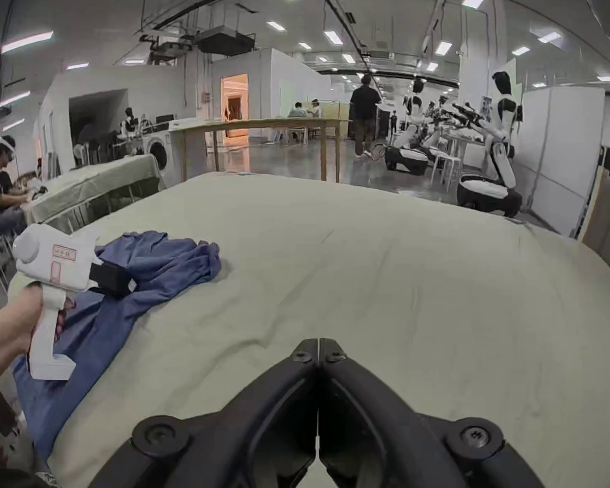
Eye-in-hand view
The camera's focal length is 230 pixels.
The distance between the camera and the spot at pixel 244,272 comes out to 0.42 m.
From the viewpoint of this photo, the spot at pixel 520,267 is 0.41 m away.
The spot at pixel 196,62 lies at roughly 5.32 m from the camera.
